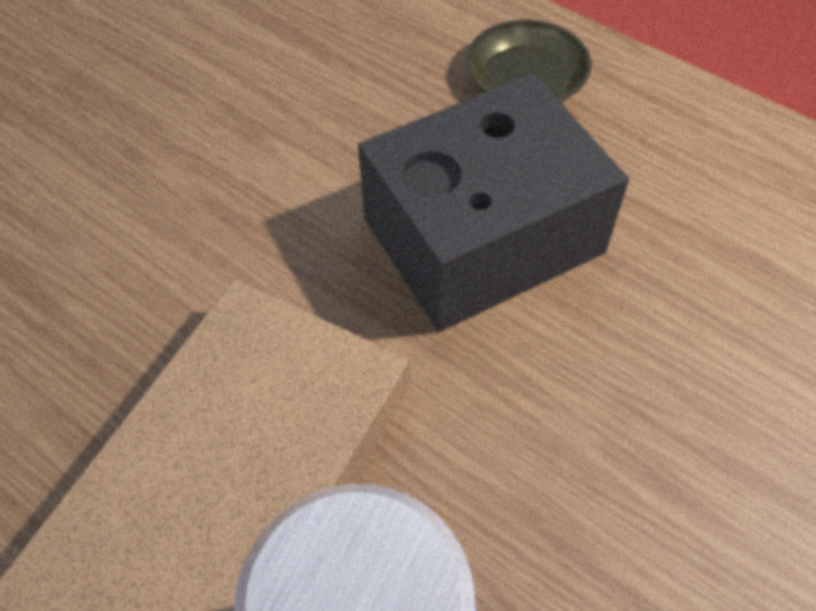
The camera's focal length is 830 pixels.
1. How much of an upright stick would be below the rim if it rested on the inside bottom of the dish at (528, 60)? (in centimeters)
1
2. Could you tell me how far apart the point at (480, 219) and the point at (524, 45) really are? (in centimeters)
19
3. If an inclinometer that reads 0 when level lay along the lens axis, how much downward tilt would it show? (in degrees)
57
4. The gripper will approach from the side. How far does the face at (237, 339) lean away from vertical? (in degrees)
90
